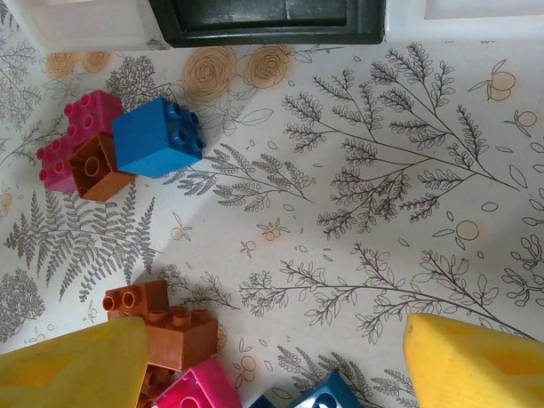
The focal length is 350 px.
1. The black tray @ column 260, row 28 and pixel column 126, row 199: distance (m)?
Around 0.143 m.
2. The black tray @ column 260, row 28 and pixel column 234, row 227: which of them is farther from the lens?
Pixel column 234, row 227.
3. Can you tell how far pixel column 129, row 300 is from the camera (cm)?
Around 20.0 cm.
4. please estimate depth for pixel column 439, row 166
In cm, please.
Around 16.2 cm.
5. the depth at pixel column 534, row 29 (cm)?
Around 12.6 cm.
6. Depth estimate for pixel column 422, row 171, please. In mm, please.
Around 165 mm.
